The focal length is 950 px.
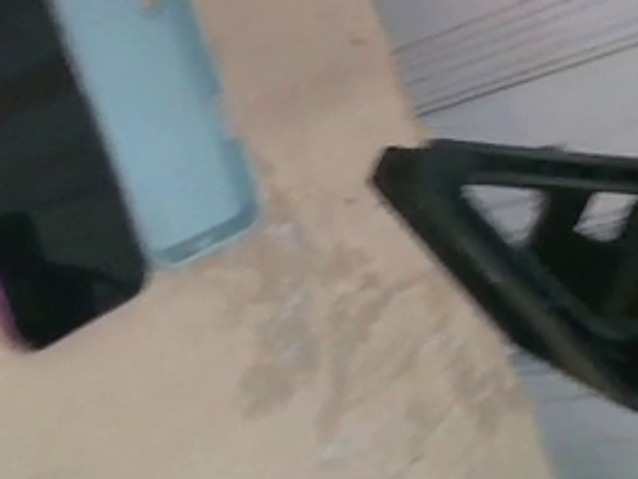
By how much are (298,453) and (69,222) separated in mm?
157

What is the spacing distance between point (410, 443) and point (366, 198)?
0.129 m

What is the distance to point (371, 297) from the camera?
50.9 centimetres

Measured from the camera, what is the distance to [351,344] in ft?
1.605

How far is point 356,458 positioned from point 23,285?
0.204 metres

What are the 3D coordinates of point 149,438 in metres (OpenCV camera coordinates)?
(-0.067, 0.077, 0.379)

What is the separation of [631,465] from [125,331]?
1.369ft

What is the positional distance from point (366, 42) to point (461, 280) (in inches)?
12.28

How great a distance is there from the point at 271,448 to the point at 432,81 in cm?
30.5

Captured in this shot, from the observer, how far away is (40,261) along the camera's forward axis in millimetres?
346

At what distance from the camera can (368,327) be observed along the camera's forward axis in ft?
1.650

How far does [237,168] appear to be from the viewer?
447mm

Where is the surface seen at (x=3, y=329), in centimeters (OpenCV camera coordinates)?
(-11.2, 3.2, 33.4)

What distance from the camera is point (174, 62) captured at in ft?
1.398

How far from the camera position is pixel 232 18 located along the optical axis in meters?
0.464

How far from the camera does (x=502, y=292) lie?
0.266 meters

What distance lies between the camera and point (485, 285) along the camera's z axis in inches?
10.21

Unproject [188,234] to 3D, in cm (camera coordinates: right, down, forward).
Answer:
(-5.7, -0.3, 41.5)
